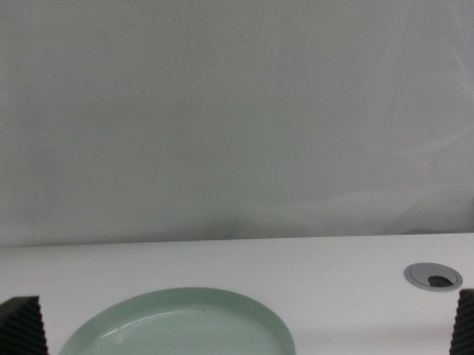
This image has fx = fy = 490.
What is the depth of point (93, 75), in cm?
54.2
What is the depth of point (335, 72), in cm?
55.9
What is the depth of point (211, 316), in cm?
45.6
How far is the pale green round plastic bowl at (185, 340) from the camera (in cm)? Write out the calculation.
Actual span: about 18.4 cm
Opposite edges: (68, 340), (292, 340)
Span in pixels = 292 - 68 = 224 px
Depth = focal length * actual span / span in pixels = 490 * 18.4 / 224 = 40.2 cm
